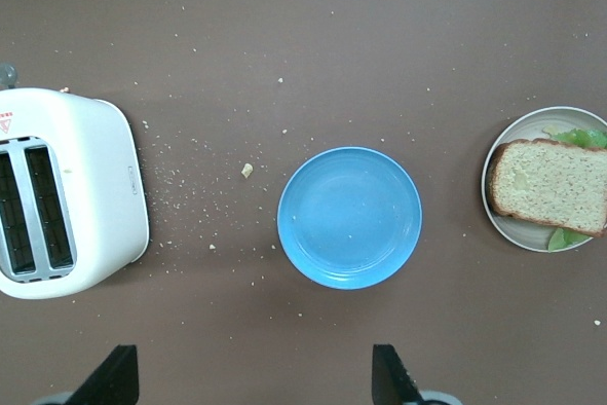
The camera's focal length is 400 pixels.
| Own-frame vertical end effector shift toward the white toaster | Up |
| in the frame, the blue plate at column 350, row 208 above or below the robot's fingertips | Above |
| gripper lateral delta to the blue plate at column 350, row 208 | Right 107 mm |
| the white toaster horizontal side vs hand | Left |
